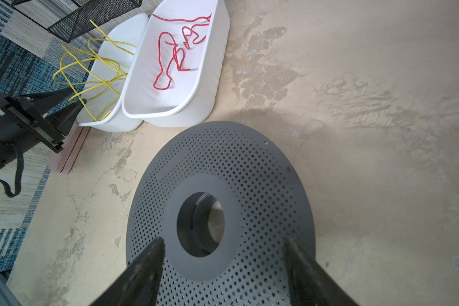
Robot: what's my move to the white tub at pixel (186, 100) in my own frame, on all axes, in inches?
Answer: left: 1.8 in, then up: 1.6 in, then forward: 6.6 in
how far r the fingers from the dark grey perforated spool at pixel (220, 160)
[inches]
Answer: 3.5 in
